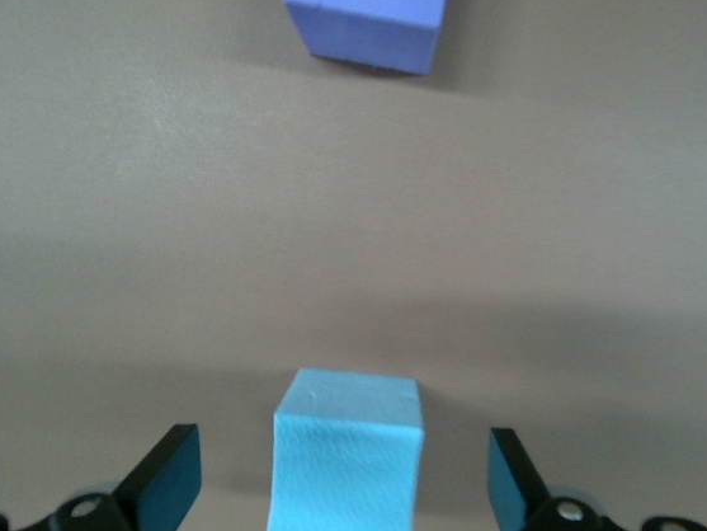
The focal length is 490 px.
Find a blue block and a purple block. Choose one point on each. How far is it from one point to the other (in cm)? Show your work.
Blue block: pixel (344, 482), depth ≈ 19.4 cm
Purple block: pixel (368, 6), depth ≈ 17.9 cm
Offset in the image plane ≈ 18.1 cm
Depth offset = 19.4 − 17.9 = 1.5 cm
Straight-line distance = √(offset in the image plane² + depth offset²) = √(18.1² + 1.5²) = 18.2 cm
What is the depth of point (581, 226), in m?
0.245
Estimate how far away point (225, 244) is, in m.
0.246
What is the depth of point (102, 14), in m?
0.236
